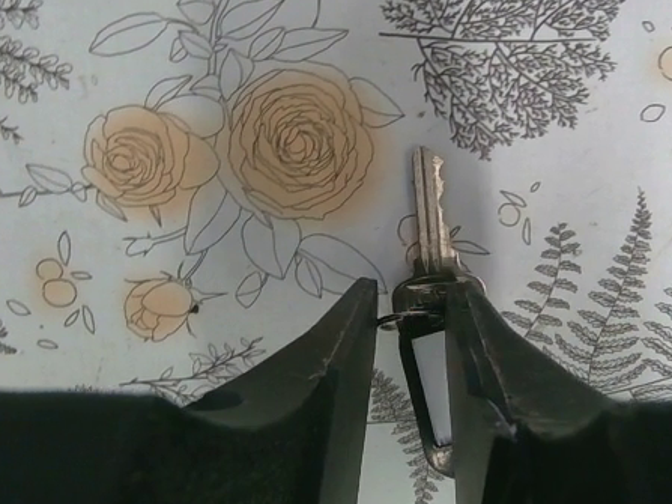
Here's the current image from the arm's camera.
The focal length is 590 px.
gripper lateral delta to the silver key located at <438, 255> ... 0.8 centimeters right
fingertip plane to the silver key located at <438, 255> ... 1.1 centimeters
